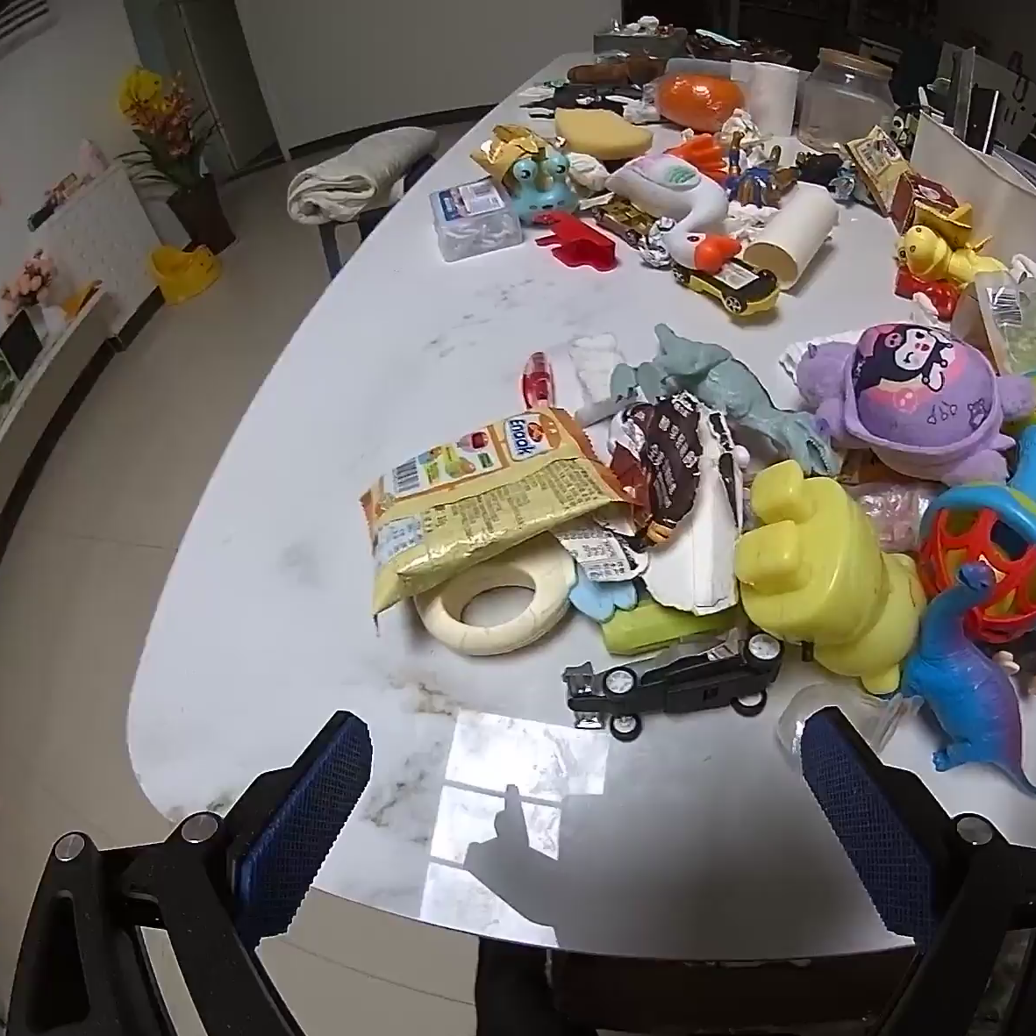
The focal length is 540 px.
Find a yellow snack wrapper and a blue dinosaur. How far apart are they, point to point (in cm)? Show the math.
Yellow snack wrapper: at (519, 476), depth ≈ 20.8 cm
Blue dinosaur: at (968, 690), depth ≈ 14.9 cm
Gap in the image plane ≈ 17.5 cm
Depth gap = 20.8 - 14.9 = 5.9 cm
Total distance = √(gap in the image plane² + depth gap²) = √(17.5² + 5.9²) = 18.5 cm
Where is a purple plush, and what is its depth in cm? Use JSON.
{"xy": [909, 394], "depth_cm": 16.8}
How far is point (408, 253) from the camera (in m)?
0.356
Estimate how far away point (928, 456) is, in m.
0.172
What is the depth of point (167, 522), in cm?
114.1
